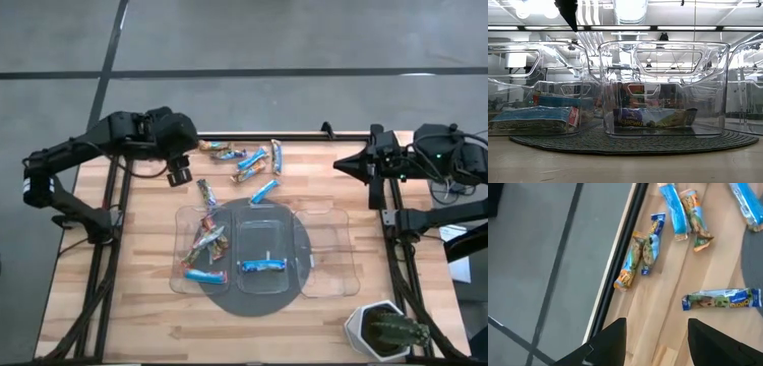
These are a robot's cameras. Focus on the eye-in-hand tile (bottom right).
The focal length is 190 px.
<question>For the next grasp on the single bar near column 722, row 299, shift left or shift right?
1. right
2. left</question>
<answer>1</answer>
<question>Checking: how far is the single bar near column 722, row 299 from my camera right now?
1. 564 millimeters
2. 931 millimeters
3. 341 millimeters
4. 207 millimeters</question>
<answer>3</answer>
